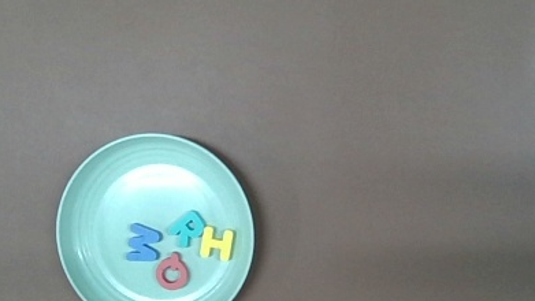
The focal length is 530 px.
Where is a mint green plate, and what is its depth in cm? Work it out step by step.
Location: (144, 179)
Endpoints: (56, 234), (253, 234)
Apparent size = 253 - 56 = 197 px
Actual size ≈ 19.9 cm
Depth = focal length × actual size / apparent size = 530 × 19.9 / 197 = 53.5 cm
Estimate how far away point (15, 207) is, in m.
0.560
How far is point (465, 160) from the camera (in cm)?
50.7
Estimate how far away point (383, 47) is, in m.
0.507
